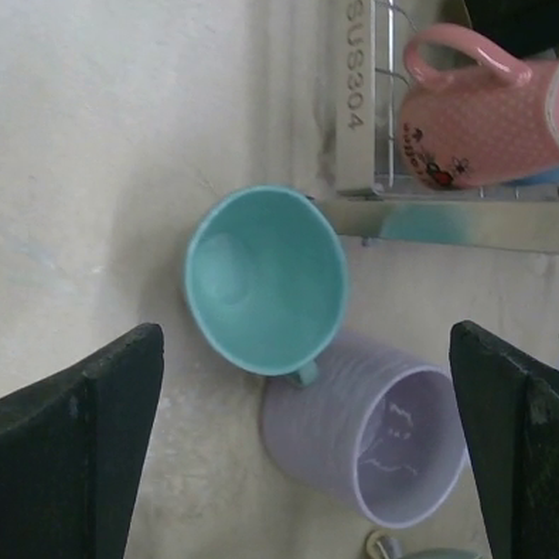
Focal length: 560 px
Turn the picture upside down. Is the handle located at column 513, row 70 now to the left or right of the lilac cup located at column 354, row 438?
left

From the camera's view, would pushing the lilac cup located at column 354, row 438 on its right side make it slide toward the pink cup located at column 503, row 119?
no

